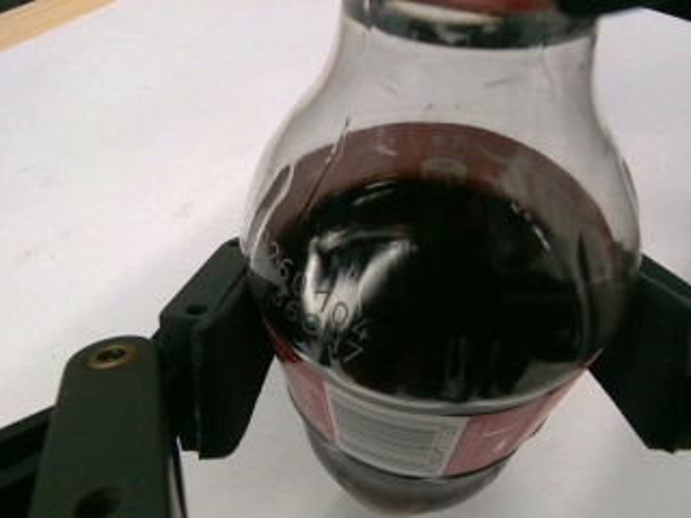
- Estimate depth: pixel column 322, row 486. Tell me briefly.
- Approximately 17.7 cm.
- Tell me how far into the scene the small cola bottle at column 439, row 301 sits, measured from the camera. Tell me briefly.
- Roughly 6.6 cm.
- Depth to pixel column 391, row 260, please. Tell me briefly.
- About 6.7 cm.
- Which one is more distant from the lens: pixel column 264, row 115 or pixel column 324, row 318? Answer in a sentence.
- Pixel column 264, row 115 is the farther one.
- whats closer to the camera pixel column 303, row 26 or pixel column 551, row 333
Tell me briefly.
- Should be pixel column 551, row 333.
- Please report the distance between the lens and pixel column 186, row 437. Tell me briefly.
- 8.0 cm or so.
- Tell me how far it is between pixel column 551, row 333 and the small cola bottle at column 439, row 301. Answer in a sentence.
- I'd say 1.8 cm.
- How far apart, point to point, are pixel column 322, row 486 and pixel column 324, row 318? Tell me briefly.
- Just about 13.1 cm.
